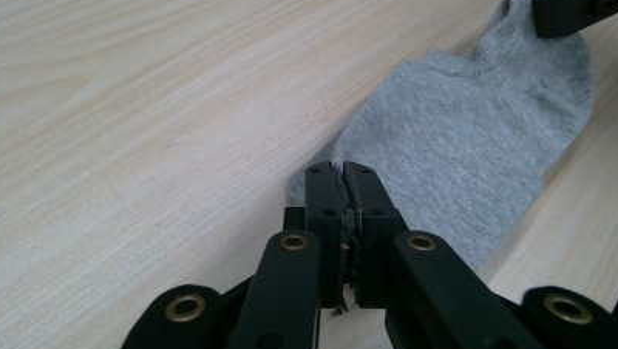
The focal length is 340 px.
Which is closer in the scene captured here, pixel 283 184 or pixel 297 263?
pixel 297 263

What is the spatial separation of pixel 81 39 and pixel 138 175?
0.092 m

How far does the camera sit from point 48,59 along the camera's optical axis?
165 millimetres

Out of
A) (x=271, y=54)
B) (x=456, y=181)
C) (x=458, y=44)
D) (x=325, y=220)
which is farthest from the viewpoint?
(x=458, y=44)

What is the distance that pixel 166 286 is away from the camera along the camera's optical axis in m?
0.121

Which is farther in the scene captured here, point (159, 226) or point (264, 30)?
point (264, 30)

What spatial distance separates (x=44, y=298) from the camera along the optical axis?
114mm

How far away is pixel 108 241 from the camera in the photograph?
0.413ft

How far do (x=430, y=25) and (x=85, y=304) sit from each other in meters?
0.234

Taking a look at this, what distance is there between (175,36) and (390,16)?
133 millimetres

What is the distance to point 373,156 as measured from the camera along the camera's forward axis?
13.2cm

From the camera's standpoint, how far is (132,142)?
14.8cm

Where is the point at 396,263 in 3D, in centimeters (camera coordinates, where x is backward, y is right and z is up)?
(-6.8, 1.8, -1.8)

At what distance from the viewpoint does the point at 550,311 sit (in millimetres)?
55

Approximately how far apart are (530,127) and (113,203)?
0.193 meters

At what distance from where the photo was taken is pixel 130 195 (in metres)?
0.136

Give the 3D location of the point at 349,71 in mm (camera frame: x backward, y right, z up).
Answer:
(-186, 23, 57)

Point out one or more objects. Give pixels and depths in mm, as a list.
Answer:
- grey fabric (476,135): 159 mm
